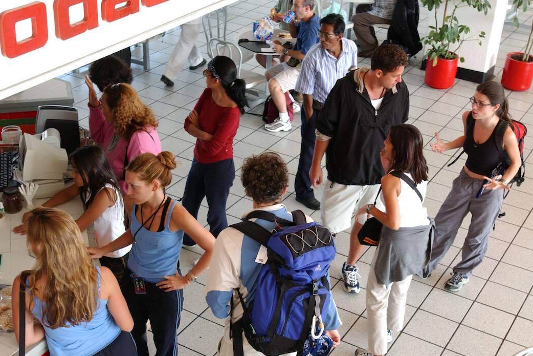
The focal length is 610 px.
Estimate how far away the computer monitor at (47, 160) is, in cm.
372.5
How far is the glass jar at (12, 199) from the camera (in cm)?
353.1
